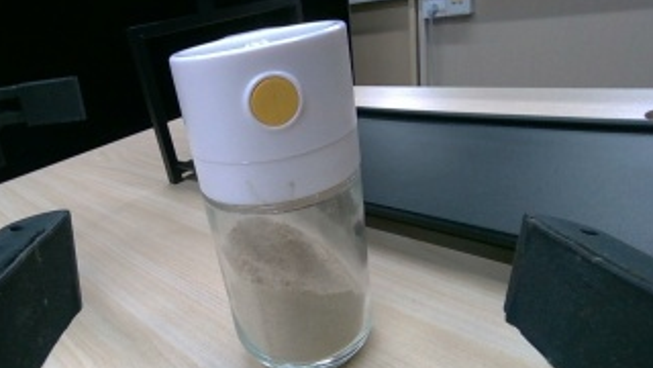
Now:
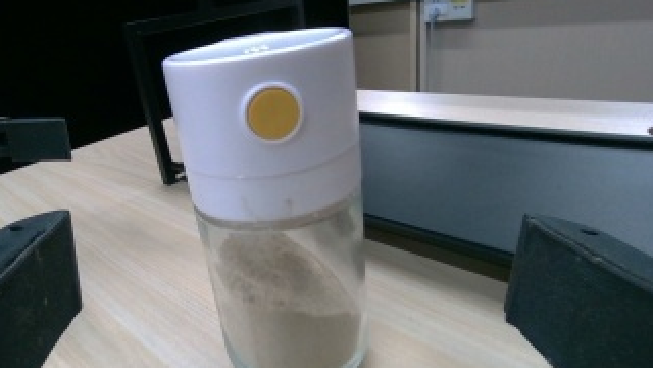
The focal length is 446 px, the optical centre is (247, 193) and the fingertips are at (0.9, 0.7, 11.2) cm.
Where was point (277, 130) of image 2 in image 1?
[278, 116]
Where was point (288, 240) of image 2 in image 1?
[292, 222]
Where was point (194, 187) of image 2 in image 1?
[202, 174]
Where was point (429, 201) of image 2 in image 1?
[430, 189]
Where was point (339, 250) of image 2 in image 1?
[342, 234]
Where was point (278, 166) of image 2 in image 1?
[281, 151]
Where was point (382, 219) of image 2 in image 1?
[383, 207]
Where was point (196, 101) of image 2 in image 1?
[202, 91]
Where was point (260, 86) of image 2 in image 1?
[261, 76]
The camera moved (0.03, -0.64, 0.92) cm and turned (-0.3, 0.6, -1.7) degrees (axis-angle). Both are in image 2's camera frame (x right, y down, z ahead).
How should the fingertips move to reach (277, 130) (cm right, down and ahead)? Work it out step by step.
In image 1: (278, 116)
Lens distortion: small
Without the rotation = (278, 116) rotated by (0.3, -0.6, 1.7) degrees = (276, 115)
Parallax in y = 115 - 130 = -15 px
Pixels from centre = 115 - 193 = -78 px
Depth = (focal length * move down - pixels from centre * move ahead) / parallax = (446 * (-0.64) - (-78) * 0.92) / (-15) = (-285.44 - (-71.76)) / (-15) = -213.68 / (-15) = 14.2 cm
Right of the camera = (x - centre x) * depth / focal length = (277 - 247) * 14.2 / 446 = 1.0 cm
Down from the camera = (y - centre y) * depth / focal length = (130 - 193) * 14.2 / 446 = -2.0 cm
From the fingertips = (right, down, depth) - fingertips = (1.0, -2.0, 14.2) - (0.9, 0.7, 11.2) = (0.1, -2.7, 3.0) cm
Would closing now pinch that exact spot? no
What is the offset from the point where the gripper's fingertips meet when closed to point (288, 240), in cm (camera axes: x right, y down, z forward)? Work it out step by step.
In image 1: (292, 222)
Lens distortion: small
Without the rotation = (292, 222) rotated by (0.3, -0.6, 1.7) degrees = (286, 221)
Parallax in y = 221 - 240 = -19 px
Pixels from centre = 221 - 193 = 28 px
Depth = (focal length * move down - pixels from centre * move ahead) / parallax = (446 * (-0.64) - 28 * 0.92) / (-19) = (-285.44 - 25.76) / (-19) = -311.2 / (-19) = 16.4 cm
Right of the camera = (x - centre x) * depth / focal length = (288 - 247) * 16.4 / 446 = 1.5 cm
Down from the camera = (y - centre y) * depth / focal length = (240 - 193) * 16.4 / 446 = 1.7 cm
From the fingertips = (right, down, depth) - fingertips = (1.5, 1.7, 16.4) - (0.9, 0.7, 11.2) = (0.6, 1.0, 5.2) cm
Would closing now pinch that exact spot? no
